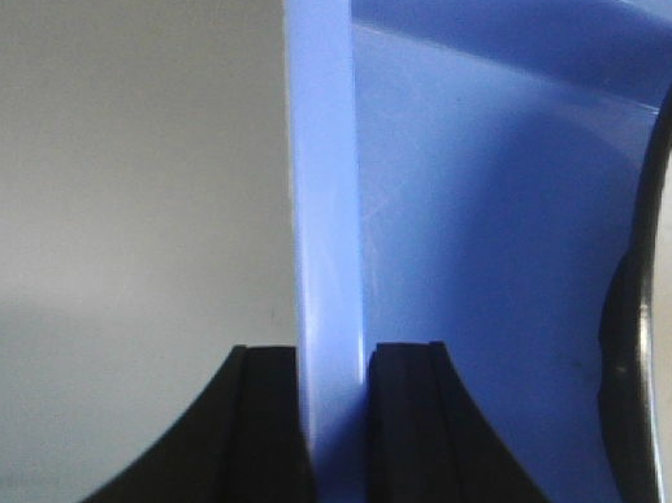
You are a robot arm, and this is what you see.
**If I'm looking through this camera, how far away is point column 332, row 155, in centimeters?**
11.2

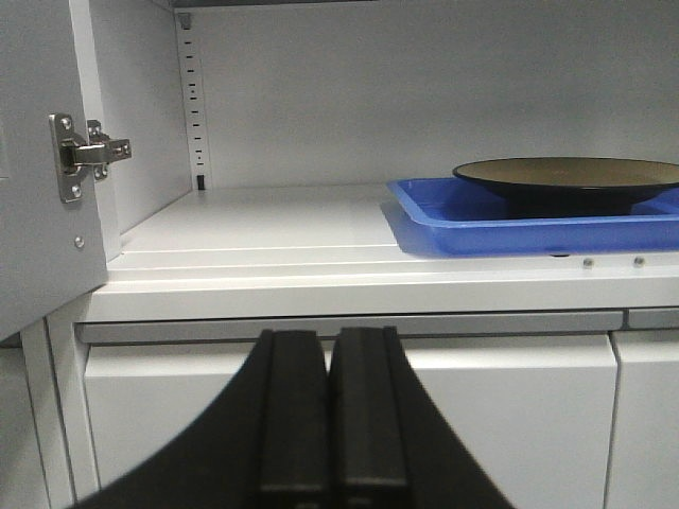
**If I'm looking through this camera, how far away is point column 157, row 206, in centimeters?**
66.3

